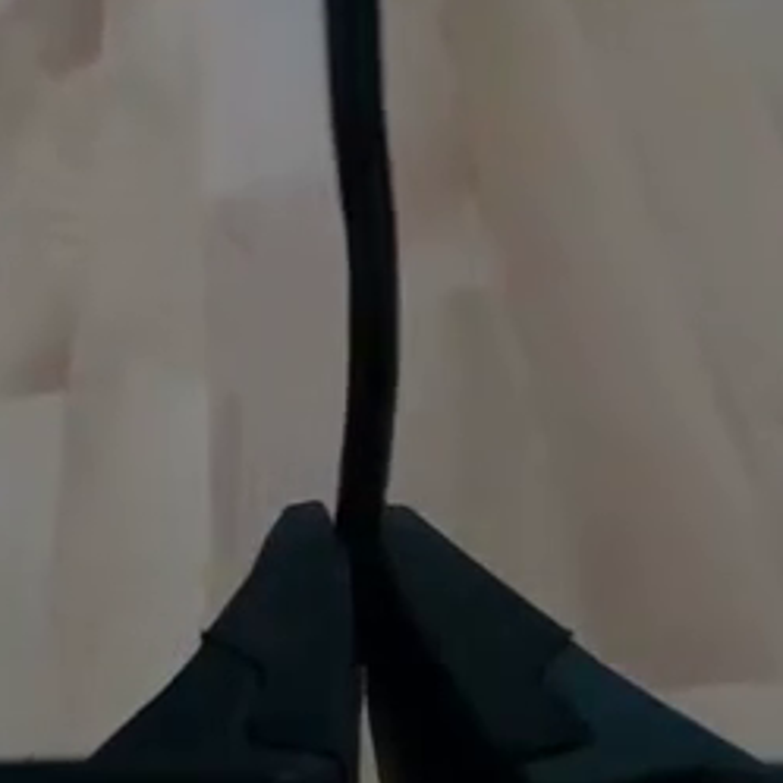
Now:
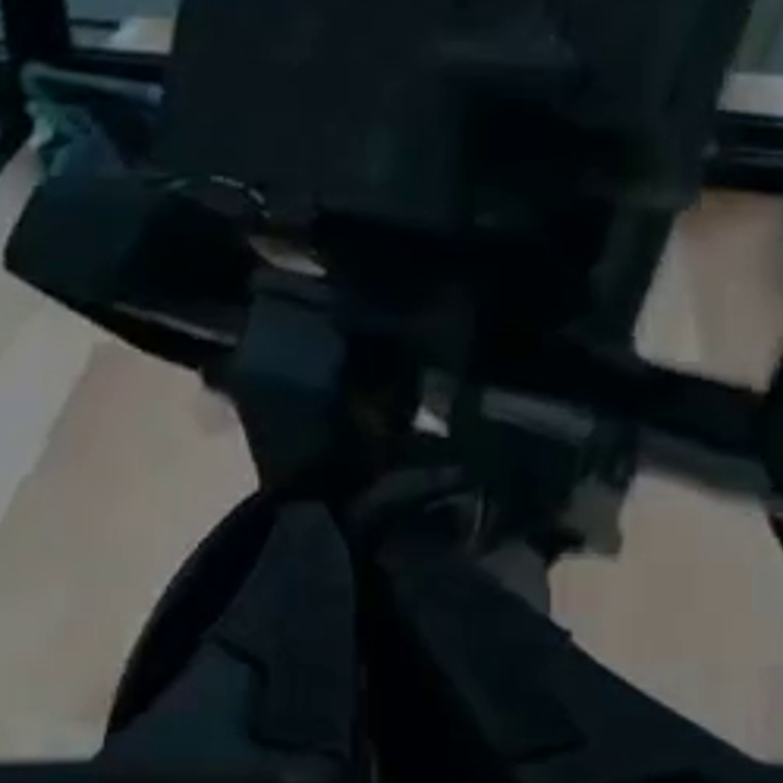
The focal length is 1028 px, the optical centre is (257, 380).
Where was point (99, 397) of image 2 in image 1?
out of view
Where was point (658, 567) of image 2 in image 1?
[617, 11]
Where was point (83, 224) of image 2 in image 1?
out of view
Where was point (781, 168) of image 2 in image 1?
out of view
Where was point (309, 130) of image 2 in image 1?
moved
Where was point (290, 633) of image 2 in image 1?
on the gripper
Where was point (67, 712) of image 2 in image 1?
out of view
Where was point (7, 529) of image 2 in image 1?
out of view
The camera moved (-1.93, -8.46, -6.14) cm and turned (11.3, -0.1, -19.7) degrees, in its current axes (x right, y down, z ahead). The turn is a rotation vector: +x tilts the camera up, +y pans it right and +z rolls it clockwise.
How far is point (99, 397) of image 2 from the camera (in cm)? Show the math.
Same point in image 1: out of view, so can't triangulate
Depth ≈ 49.7 cm
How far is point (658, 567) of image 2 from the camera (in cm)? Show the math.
Same point in image 1: (617, 11)
Lens distortion: small
Without the rotation = (617, 11) rotated by (-11.3, 0.1, 19.7) degrees = (672, 359)
Disparity in y = 359 - 567 = -208 px
Pixels from centre = 359 - 380 = -21 px
Depth = (focal length * move down - pixels from centre * move ahead) / disparity = (1028 * (-8.46) - (-21) * (-6.14)) / (-208) = (-8696.88 - 128.94) / (-208) = -8825.82 / (-208) = 42.4 cm
